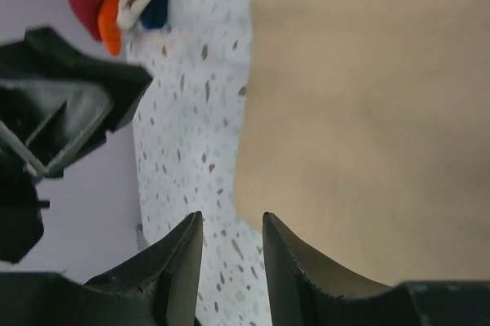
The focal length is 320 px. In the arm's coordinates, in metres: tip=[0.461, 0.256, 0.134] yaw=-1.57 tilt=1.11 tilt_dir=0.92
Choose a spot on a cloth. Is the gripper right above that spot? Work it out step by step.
Cloth: pixel (134, 1)
Where the gripper would land: (378, 180)
Error right in the picture ~ -0.344 m
Error up in the picture ~ 0.158 m
Picture right, in the arm's axes = (cos(yaw), sin(yaw)) = (cos(-1.57), sin(-1.57)) = (0.001, -1.000)
Picture up, in the arm's axes = (-sin(yaw), cos(yaw)) = (1.000, 0.001)
Move = error right * picture right + error up * picture up = -0.344 * (0.001, -1.000) + 0.158 * (1.000, 0.001) = (0.158, 0.344) m
Target = tip + move = (0.461, 0.256) + (0.158, 0.344) = (0.619, 0.600) m
Length of the move = sqrt(0.158**2 + 0.344**2) = 0.379 m
Lined up (within 0.02 m)? 0.379 >= 0.02, so no
